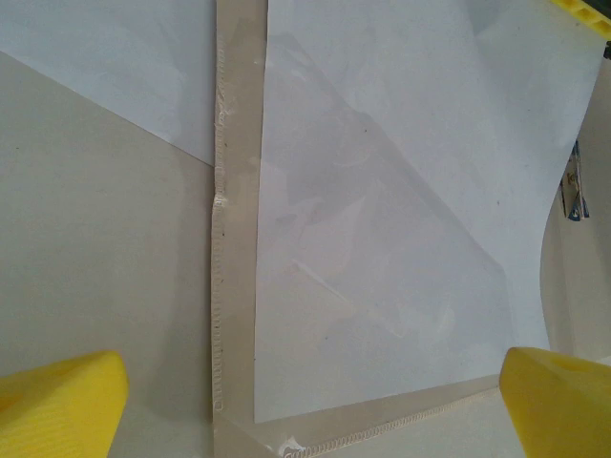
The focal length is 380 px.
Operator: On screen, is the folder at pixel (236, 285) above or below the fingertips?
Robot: above
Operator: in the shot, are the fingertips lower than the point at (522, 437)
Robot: no
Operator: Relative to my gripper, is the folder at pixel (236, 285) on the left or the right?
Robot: left
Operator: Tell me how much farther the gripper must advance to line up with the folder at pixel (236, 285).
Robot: roughly 4.3cm
